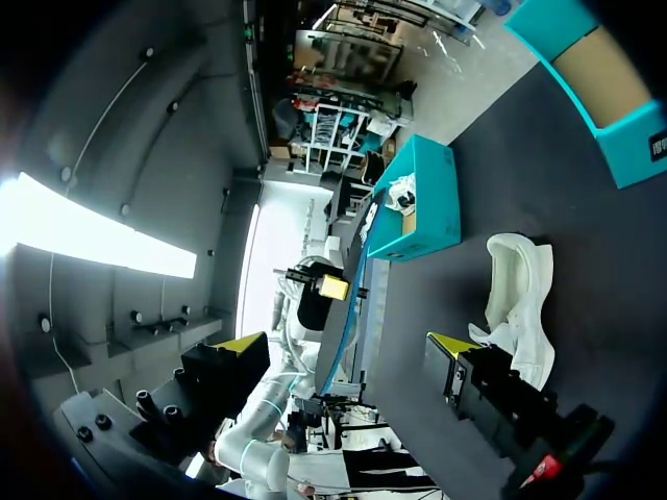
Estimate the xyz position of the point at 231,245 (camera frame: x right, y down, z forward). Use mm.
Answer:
(-2663, -260, 4539)

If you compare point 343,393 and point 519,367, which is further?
point 343,393

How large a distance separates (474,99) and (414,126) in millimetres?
1387

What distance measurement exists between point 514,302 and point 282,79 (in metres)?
3.675

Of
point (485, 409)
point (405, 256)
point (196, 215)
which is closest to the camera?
point (485, 409)

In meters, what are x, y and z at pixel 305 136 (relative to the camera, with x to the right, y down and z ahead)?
(-0.767, -2.195, 3.541)

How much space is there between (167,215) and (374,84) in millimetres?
3814

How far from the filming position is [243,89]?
2.492 metres

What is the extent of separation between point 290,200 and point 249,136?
1.797 metres

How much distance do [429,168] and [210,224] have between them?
4.778 metres

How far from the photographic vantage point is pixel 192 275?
6.869 ft

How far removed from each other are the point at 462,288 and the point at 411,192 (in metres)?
0.336

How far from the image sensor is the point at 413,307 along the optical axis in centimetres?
70.2

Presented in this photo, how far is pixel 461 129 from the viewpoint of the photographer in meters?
1.581

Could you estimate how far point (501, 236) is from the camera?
0.261 meters

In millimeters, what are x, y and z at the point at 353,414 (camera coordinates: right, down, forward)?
(112, 2906, 3285)

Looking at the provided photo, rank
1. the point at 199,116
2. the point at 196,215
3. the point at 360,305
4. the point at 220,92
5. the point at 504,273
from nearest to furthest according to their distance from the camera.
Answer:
the point at 504,273, the point at 360,305, the point at 220,92, the point at 199,116, the point at 196,215

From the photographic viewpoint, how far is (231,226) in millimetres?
4579

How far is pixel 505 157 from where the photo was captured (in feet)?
1.137

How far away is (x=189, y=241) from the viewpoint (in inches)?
129.16

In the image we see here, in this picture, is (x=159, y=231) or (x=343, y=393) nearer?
(x=343, y=393)

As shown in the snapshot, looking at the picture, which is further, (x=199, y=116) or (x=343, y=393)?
(x=199, y=116)

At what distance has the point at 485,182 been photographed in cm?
41.8
